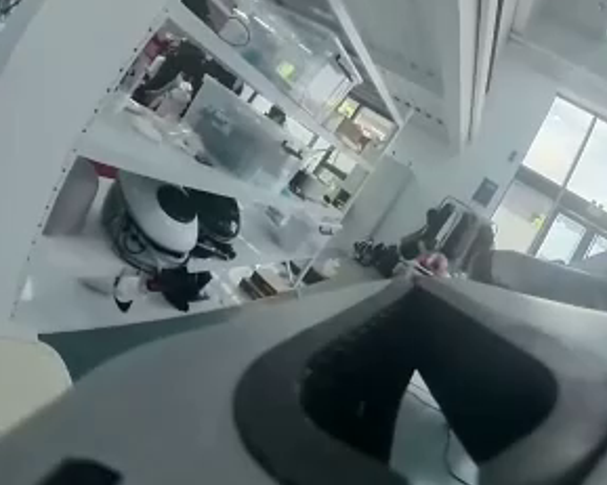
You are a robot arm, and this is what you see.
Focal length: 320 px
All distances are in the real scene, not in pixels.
dist the point at (429, 82) to the point at (158, 271)? Tell me briefly.
Around 3.33 m, point to point.
dist the point at (364, 202) to the point at (337, 78)? Tell me briefly.
Around 3.27 m, point to point.
dist the point at (395, 259) to the point at (116, 34)? Tell me briefly.
Around 3.95 m, point to point.
The point at (429, 82) is how far from the camera? Answer in a sentence.
I'd say 3.13 m.
the depth at the point at (364, 202)? Tell me briefly.
4.45 m from the camera.
Along the viewing direction, how far away is the point at (395, 259)? Answer in a sentence.
I'd say 4.13 m.
